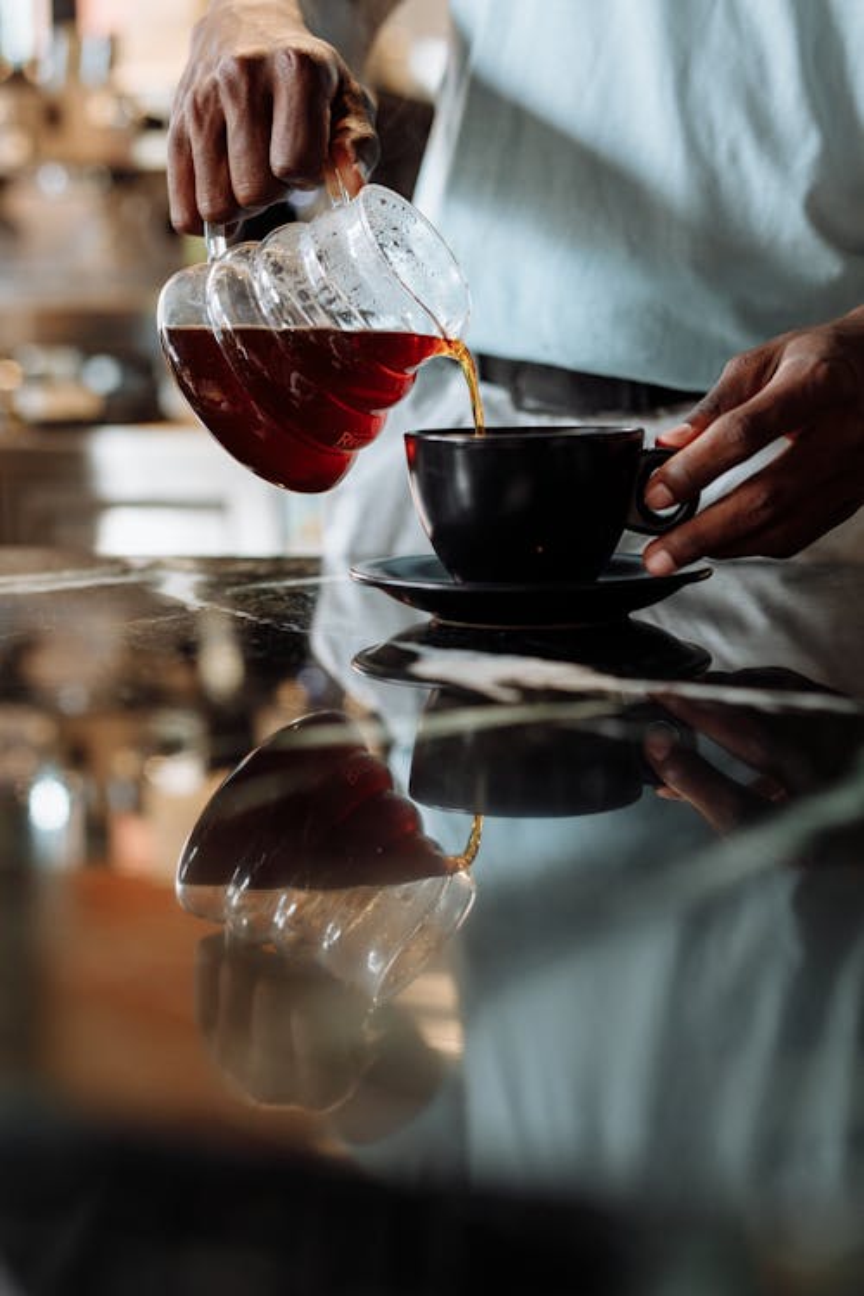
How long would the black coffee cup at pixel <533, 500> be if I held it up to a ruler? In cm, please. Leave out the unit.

10.9

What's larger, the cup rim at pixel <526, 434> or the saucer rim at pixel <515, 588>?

saucer rim

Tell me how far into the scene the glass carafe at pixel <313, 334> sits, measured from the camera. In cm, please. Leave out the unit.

92.0

